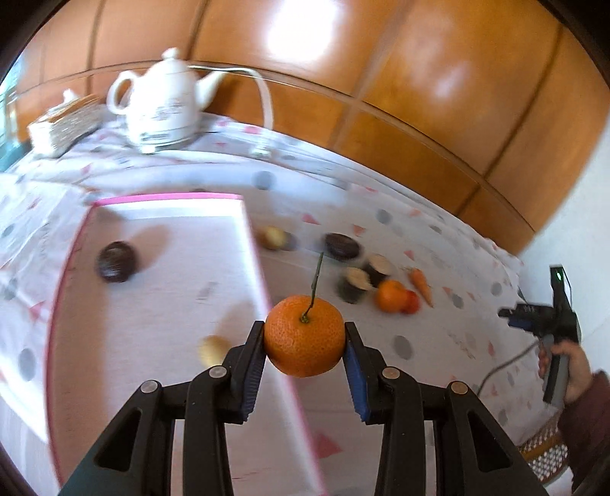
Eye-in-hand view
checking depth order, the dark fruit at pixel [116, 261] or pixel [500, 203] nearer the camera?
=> the dark fruit at pixel [116, 261]
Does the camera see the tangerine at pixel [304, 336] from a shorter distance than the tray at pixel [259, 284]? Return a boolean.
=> true
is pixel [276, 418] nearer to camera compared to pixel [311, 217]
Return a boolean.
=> true
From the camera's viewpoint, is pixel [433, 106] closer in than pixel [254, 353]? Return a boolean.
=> false
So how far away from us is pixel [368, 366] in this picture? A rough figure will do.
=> 0.08 m
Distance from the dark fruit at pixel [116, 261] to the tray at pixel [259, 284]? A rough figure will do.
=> 0.13 m
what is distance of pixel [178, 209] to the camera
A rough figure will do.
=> 0.24 m
